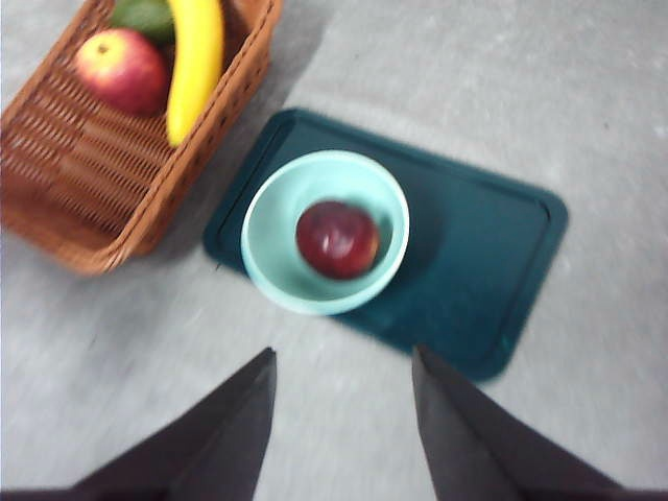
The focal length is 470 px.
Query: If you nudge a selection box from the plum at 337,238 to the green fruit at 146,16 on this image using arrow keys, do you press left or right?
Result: Left.
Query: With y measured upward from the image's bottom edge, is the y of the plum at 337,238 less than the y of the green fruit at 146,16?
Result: Yes.
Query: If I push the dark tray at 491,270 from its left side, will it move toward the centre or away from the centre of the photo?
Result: Away from the centre.
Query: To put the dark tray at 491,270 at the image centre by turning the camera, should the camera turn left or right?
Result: Right.
